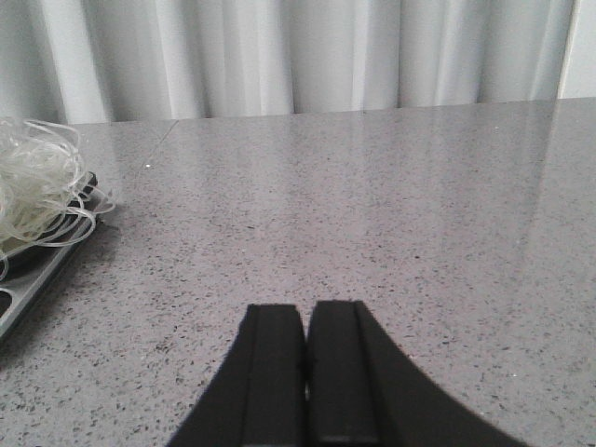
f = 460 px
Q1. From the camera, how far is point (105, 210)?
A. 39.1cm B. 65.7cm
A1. A.

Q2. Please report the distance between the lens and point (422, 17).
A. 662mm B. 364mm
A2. A.

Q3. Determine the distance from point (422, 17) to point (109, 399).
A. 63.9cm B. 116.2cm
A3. A.

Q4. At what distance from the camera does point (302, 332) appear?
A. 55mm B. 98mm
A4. B.

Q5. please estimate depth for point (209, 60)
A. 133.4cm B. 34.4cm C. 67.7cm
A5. C.

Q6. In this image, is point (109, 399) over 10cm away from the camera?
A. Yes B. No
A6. A.

